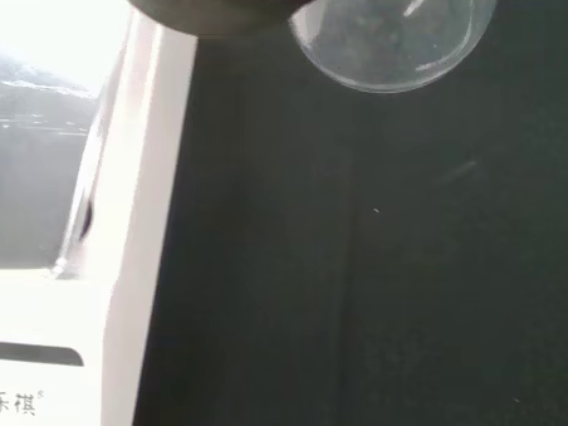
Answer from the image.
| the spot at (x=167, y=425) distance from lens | 29.3cm. |
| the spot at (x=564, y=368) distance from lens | 29.5cm. |
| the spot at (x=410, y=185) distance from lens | 32.8cm. |
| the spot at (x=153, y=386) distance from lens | 29.9cm. |
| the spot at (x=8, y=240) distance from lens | 24.8cm. |
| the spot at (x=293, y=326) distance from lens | 30.6cm. |
